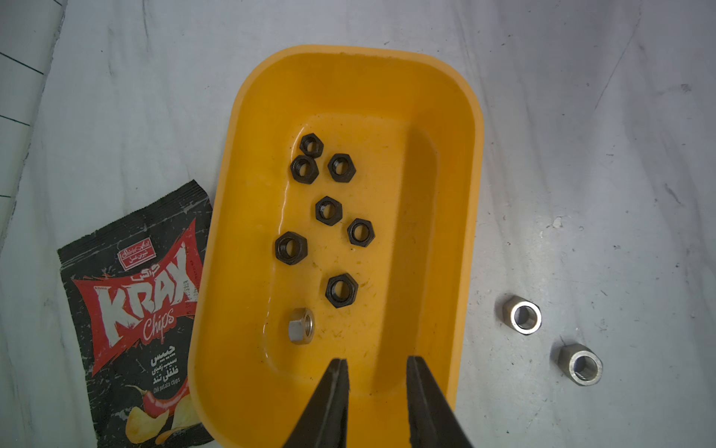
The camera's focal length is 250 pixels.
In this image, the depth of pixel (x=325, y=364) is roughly 205 mm.
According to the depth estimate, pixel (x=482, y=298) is 202 mm from the camera.
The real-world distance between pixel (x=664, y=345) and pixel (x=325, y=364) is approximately 263 mm.
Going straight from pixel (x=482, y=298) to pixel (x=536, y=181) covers 100 mm.
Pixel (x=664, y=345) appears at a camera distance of 192 mm.
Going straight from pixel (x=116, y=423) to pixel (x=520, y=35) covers 457 mm.
